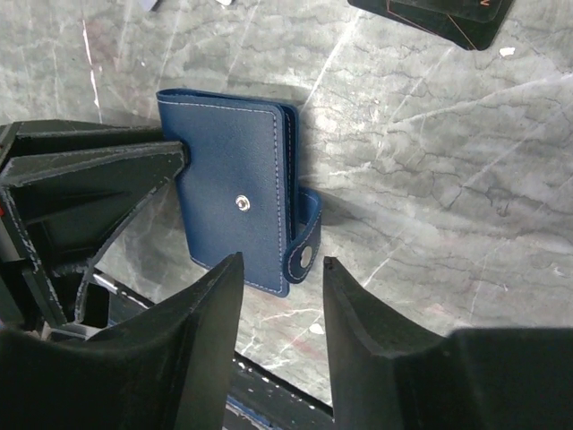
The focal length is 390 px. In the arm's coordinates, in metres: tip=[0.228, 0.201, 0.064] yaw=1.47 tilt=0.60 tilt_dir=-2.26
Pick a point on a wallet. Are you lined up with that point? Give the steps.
Wallet: pixel (251, 214)
Spot straight below the gripper: (340, 200)
Error right in the image: about -0.042 m
Error up in the image: about -0.011 m
Image right, in the arm's axes = (cos(yaw), sin(yaw)) = (cos(1.47), sin(1.47)) = (0.101, 0.995)
Image up, in the arm's axes = (-sin(yaw), cos(yaw)) = (-0.995, 0.101)
Move = error right * image right + error up * image up = -0.042 * (0.101, 0.995) + (-0.011) * (-0.995, 0.101) = (0.007, -0.043) m
Target = tip + move = (0.228, 0.201) + (0.007, -0.043) = (0.235, 0.158) m
Distance to move = sqrt(0.007^2 + (-0.043)^2) = 0.044 m
Lined up (within 0.02 m)? 0.044 >= 0.02, so no
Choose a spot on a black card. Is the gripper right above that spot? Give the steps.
Black card: pixel (469, 33)
Spot straight below the gripper: (340, 200)
Error right in the image: about 0.043 m
Error up in the image: about 0.077 m
Image right, in the arm's axes = (cos(yaw), sin(yaw)) = (cos(1.47), sin(1.47)) = (0.101, 0.995)
Image up, in the arm's axes = (-sin(yaw), cos(yaw)) = (-0.995, 0.101)
Move = error right * image right + error up * image up = 0.043 * (0.101, 0.995) + 0.077 * (-0.995, 0.101) = (-0.072, 0.051) m
Target = tip + move = (0.228, 0.201) + (-0.072, 0.051) = (0.156, 0.252) m
Distance to move = sqrt((-0.072)^2 + 0.051^2) = 0.088 m
Lined up (within 0.02 m)? 0.088 >= 0.02, so no
